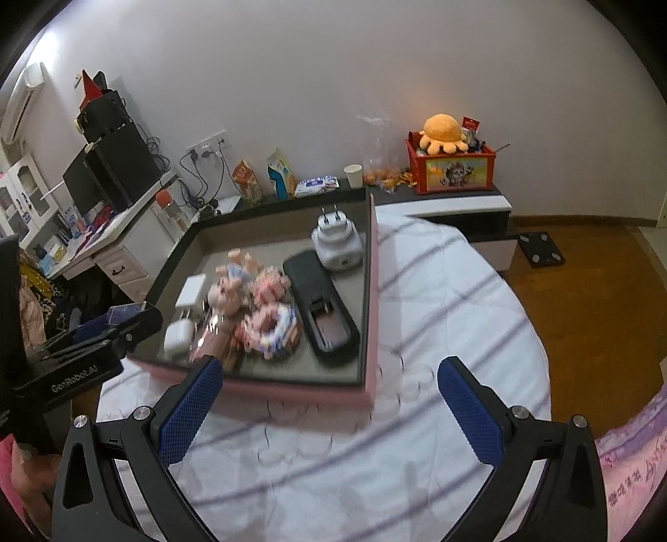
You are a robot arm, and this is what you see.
* **est. distance the orange plush at [441, 130] to the red box at [459, 170]:** 16.3 centimetres
* **width (the black remote at [329, 328]):** 4.2 centimetres
* **depth reading for the red box at [459, 170]:** 79.7 centimetres
* **farthest of the orange plush at [441, 130] and the black remote at [329, 328]:** the orange plush
